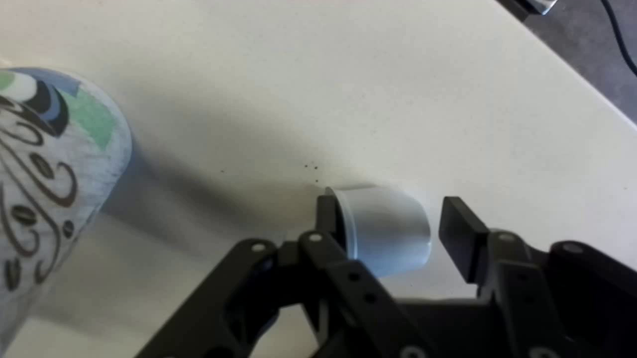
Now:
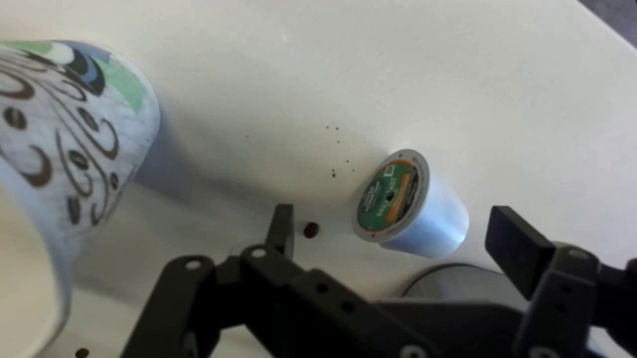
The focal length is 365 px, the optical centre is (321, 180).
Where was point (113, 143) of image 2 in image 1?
[70, 188]
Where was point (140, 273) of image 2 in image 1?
[104, 304]
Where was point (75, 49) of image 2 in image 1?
[40, 81]
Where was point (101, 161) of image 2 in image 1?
[53, 211]
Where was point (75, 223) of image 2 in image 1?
[13, 289]
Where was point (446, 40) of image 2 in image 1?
[428, 85]
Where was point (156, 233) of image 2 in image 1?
[122, 264]
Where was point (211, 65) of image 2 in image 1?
[187, 98]
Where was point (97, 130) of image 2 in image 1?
[52, 177]
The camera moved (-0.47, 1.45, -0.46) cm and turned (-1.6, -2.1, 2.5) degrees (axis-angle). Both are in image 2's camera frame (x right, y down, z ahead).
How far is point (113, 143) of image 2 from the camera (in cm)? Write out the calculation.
In image 1: (70, 188)
Lens distortion: small
Without the rotation = (70, 188) rotated by (1.6, 2.1, -2.5) degrees = (90, 188)
Parallax in y = 188 - 143 = 45 px
Pixels from centre = 188 - 180 = 8 px
Depth = (focal length * move down - pixels from centre * move ahead) / parallax = (365 * 1.45 - 8 * (-0.46)) / 45 = (529.25 - (-3.68)) / 45 = 532.93 / 45 = 11.8 cm
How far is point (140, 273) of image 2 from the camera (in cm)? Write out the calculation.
In image 1: (104, 304)
Lens distortion: small
Without the rotation = (104, 304) rotated by (1.6, 2.1, -2.5) degrees = (129, 299)
Parallax in y = 299 - 273 = 26 px
Pixels from centre = 299 - 180 = 119 px
Depth = (focal length * move down - pixels from centre * move ahead) / parallax = (365 * 1.45 - 119 * (-0.46)) / 26 = (529.25 - (-54.74)) / 26 = 583.99 / 26 = 22.5 cm
